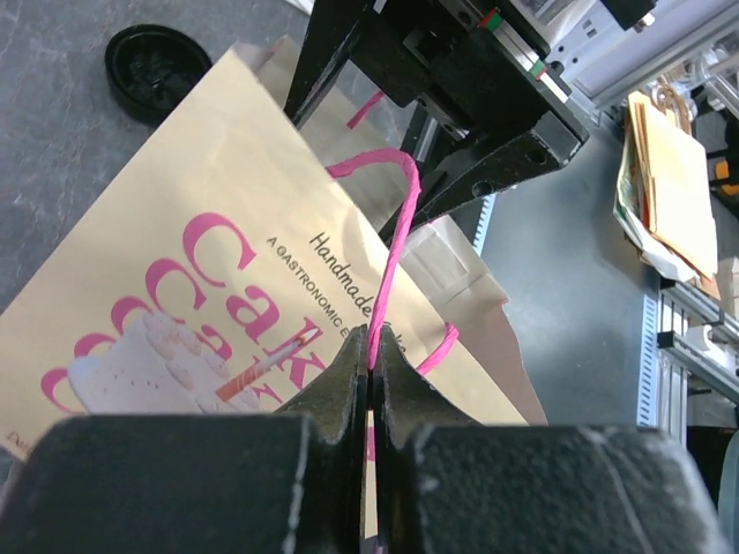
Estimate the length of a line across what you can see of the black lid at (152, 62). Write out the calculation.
Physical span ≈ 8.6 cm
Endpoints: (118, 102), (179, 32)
Span in the image = √((179 − 118)² + (102 − 32)²) = 93 px
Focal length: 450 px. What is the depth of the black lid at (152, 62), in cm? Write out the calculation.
Depth = focal length × physical span / span in the image = 450 × 8.6 / 93 = 41.6 cm
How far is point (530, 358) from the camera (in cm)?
58.5
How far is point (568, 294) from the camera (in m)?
0.658
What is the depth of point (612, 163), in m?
0.814
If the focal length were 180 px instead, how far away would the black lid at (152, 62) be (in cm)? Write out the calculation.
Depth = focal length × physical span / span in the image = 180 × 8.6 / 93 = 16.6 cm
